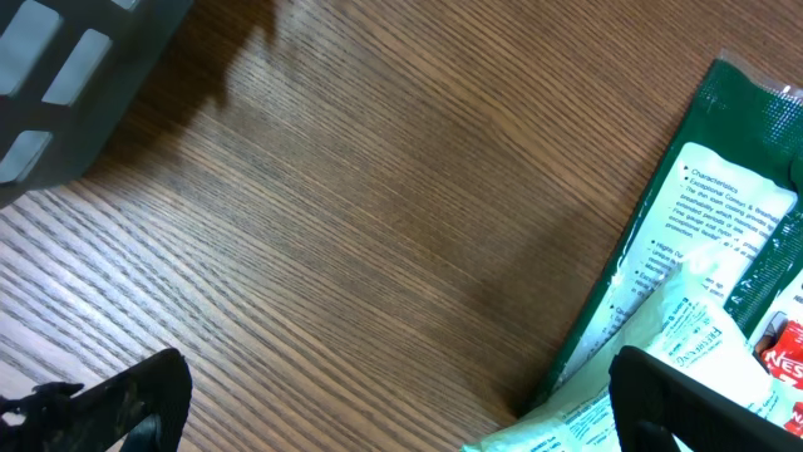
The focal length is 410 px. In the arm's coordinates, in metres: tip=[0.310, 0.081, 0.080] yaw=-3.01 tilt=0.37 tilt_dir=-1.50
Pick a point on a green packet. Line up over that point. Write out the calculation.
Green packet: pixel (718, 201)
Spot straight below the gripper: (396, 283)
Gap right in the picture ≈ 0.139 m
Gap up in the picture ≈ 0.039 m
Picture right, in the arm's axes = (cos(yaw), sin(yaw)) = (cos(-3.01), sin(-3.01)) = (-0.991, -0.131)
Picture up, in the arm's axes = (-sin(yaw), cos(yaw)) = (0.131, -0.991)
Move = gap right · picture right + gap up · picture up = 0.139 · (-0.991, -0.131) + 0.039 · (0.131, -0.991) = (-0.133, -0.057) m
New position = tip + move = (0.310, 0.081) + (-0.133, -0.057) = (0.177, 0.024) m
Length of the move = √((-0.133)² + (-0.057)²) = 0.145 m
Lined up before the move (within 0.02 m)? 0.145 ≥ 0.02, so no
